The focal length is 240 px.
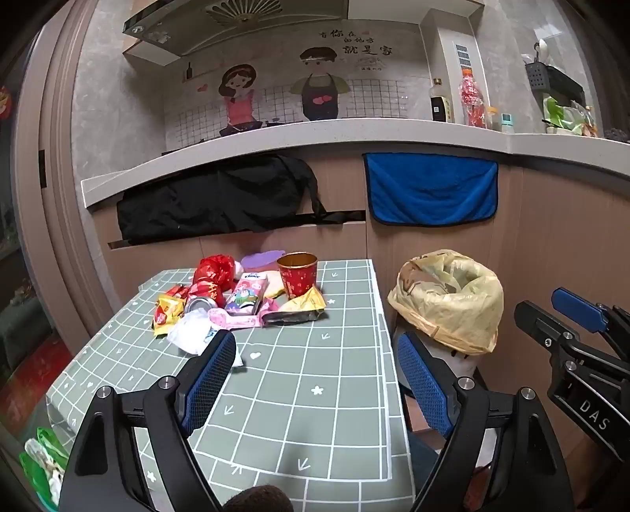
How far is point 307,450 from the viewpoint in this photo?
19.0cm

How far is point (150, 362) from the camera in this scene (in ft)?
0.997

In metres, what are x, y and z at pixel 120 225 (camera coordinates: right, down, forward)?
(-0.645, -0.134, 0.599)

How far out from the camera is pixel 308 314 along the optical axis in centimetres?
38.1

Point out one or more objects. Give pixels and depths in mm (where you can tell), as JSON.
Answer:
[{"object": "crushed can", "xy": [200, 303]}, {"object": "kitchen counter", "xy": [315, 135], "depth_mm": 464}, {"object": "green checked table", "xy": [299, 378], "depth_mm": 285}, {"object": "black bag", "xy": [212, 200], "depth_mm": 542}, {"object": "bin", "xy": [448, 299], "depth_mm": 379}, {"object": "red paper cup", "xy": [297, 273], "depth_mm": 399}]

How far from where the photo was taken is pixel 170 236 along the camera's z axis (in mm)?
613

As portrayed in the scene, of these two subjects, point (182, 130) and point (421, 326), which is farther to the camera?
point (182, 130)

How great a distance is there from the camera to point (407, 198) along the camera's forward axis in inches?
20.13

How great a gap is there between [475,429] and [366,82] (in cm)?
120.7

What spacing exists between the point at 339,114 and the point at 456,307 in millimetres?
951

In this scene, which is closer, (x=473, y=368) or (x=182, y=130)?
(x=473, y=368)

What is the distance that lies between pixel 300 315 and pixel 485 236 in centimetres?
53.5

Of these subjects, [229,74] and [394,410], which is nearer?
[394,410]

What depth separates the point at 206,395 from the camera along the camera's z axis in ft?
0.245

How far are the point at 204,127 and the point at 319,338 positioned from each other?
116.8 centimetres

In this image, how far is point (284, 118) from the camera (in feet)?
3.131

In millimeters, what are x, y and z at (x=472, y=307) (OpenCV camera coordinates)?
(276, 74, 359)

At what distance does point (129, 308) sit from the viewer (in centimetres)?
44.9
